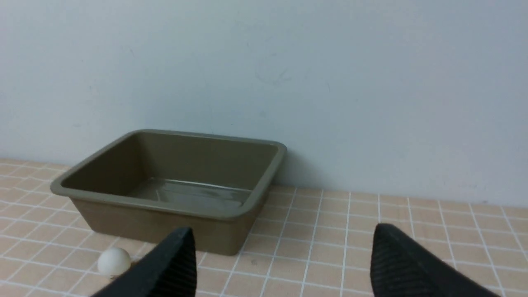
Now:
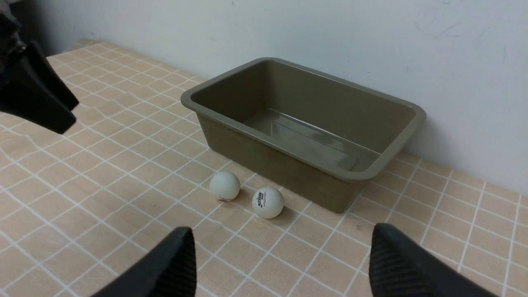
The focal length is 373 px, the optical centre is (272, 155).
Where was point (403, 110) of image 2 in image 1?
[268, 149]
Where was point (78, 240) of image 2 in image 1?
out of view
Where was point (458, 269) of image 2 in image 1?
[344, 271]
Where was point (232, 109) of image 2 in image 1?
[110, 187]
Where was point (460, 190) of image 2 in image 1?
[332, 204]
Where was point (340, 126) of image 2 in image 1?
[221, 176]
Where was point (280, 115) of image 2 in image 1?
[165, 182]
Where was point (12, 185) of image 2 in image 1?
out of view
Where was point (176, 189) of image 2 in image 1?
[62, 282]
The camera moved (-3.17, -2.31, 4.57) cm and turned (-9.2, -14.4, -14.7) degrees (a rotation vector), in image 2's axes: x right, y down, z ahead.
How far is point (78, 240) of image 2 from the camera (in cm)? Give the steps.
Same point in image 1: out of view, so can't triangulate
Depth by eye ~ 43.6 cm
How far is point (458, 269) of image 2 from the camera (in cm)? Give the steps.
Same point in image 1: (344, 271)
Lens distortion: small
Corrected for the turn = (344, 271) rotated by (9.2, 14.4, 14.7) degrees = (416, 241)
Disparity in x = 416 - 458 = -42 px
Pixels from centre = 416 - 272 = 144 px
Depth = (focal length * move right - pixels from centre * move ahead) / disparity = (373 * (-3.17) - 144 * 4.57) / (-42) = (-1182.41 - 658.08) / (-42) = -1840.49 / (-42) = 43.8 cm
